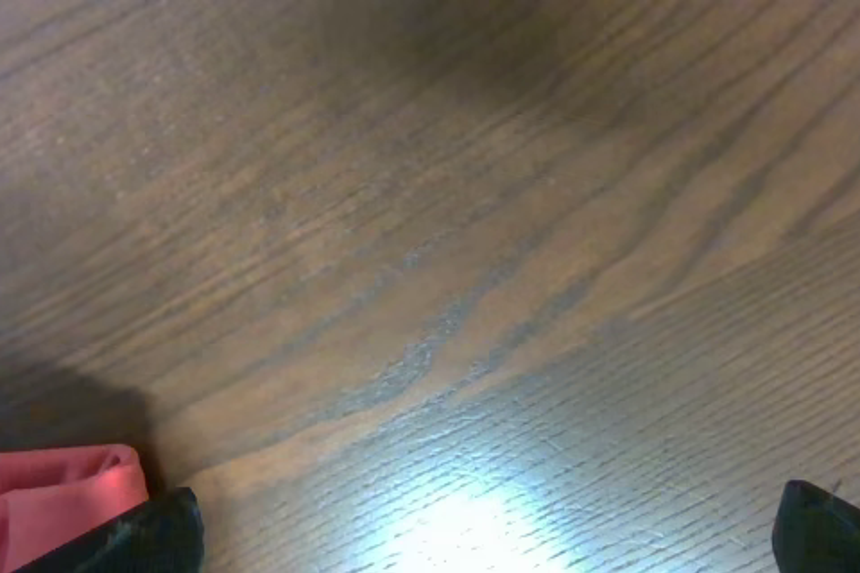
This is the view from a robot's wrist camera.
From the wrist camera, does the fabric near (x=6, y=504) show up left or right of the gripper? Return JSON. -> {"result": "left"}
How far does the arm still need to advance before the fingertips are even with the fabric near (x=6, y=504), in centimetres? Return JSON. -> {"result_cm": 10.5}
